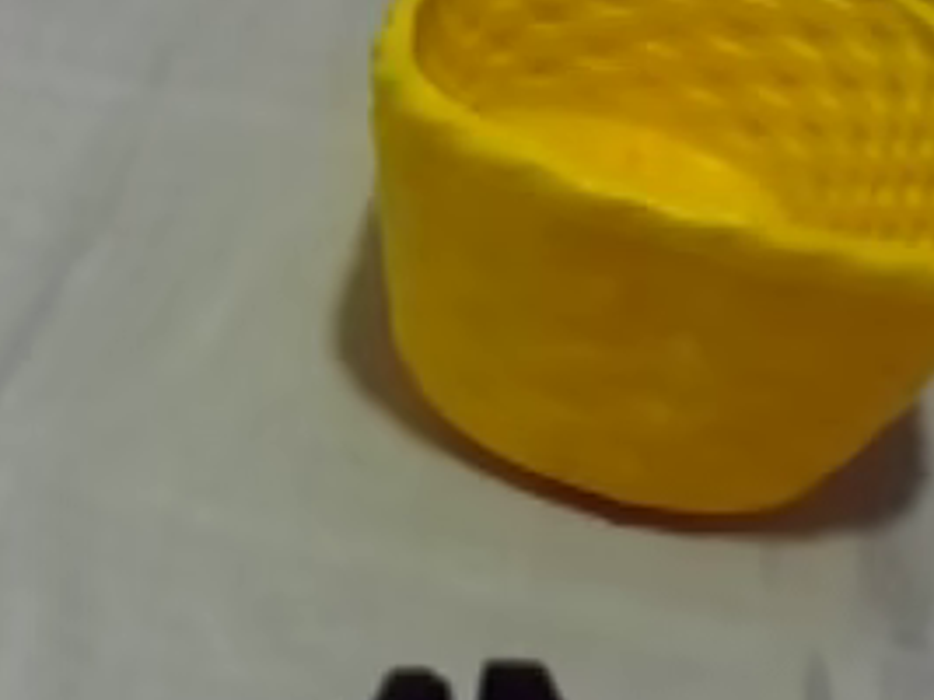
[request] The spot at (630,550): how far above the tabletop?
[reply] 0.0cm
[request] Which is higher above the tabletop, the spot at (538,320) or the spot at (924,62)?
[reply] the spot at (924,62)
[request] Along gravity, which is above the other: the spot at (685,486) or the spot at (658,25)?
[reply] the spot at (658,25)
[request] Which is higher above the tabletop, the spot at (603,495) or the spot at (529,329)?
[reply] the spot at (529,329)
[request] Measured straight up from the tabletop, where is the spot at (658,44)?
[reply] 4.3cm
